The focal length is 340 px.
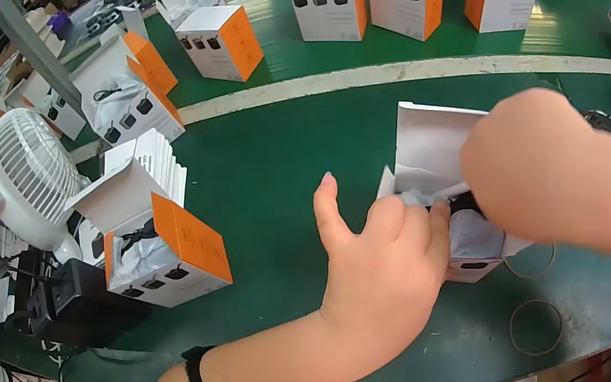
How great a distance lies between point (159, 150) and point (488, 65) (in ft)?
1.539

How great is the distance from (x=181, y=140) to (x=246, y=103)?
11.4 cm

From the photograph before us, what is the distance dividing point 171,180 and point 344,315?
1.018 feet

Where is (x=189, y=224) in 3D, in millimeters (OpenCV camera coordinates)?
(-117, 31, 323)

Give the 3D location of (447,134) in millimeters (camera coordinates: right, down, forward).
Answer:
(102, -43, 229)

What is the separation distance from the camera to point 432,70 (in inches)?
17.19

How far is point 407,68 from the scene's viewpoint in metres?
0.447

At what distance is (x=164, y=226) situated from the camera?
266mm

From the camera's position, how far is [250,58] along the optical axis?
504mm

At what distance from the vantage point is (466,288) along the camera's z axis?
340 mm

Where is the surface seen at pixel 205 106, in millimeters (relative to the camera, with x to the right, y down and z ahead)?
(-161, -133, 507)

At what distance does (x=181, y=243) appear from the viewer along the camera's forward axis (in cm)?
28.8

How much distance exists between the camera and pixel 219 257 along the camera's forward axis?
0.364 metres

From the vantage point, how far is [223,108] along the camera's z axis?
19.44 inches

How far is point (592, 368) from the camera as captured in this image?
60.3cm
